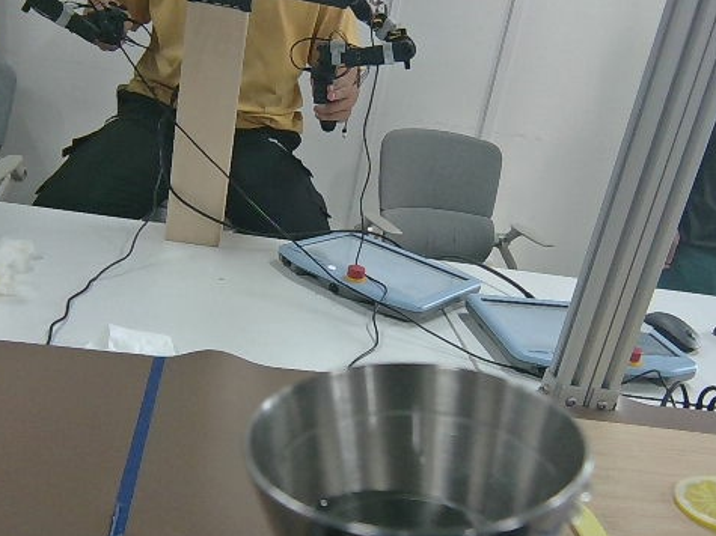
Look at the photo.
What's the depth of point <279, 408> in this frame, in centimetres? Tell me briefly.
Measured from the camera, point <279, 408> is 29.1 cm away.
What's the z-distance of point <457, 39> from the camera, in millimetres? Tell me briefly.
Measured from the camera, point <457, 39> is 2436 mm away.
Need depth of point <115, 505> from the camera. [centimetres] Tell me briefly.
Point <115, 505> appears at a camera distance of 43.8 cm.
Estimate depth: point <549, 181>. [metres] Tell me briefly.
Point <549, 181> lies at roughly 2.681 m from the camera.
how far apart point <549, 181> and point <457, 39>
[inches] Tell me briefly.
A straight line from point <549, 181> to point <457, 39> would be 25.5 in long.
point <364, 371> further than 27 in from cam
No
